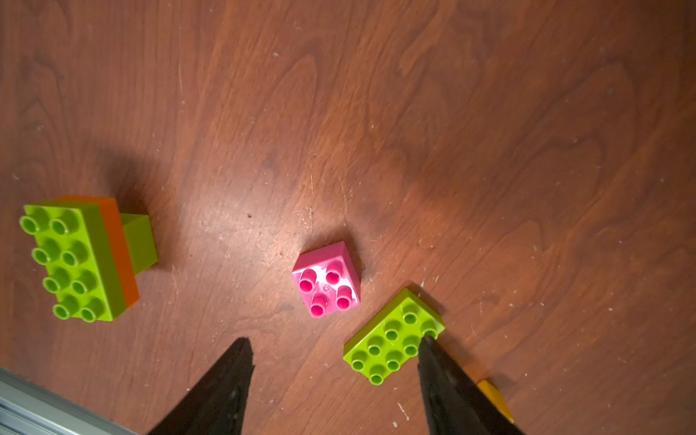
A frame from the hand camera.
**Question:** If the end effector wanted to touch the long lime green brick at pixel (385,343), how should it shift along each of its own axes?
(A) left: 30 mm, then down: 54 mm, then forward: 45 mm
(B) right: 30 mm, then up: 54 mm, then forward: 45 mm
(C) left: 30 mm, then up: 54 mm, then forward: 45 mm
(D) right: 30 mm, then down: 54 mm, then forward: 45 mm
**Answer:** (D)

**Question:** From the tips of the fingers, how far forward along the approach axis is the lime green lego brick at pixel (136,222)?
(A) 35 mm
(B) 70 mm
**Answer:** (B)

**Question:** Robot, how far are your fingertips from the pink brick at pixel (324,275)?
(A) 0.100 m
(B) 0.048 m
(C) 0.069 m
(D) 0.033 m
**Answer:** (B)

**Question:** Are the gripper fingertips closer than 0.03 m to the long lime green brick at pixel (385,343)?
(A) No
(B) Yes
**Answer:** (A)

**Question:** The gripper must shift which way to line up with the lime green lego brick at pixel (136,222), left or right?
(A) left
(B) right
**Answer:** (A)

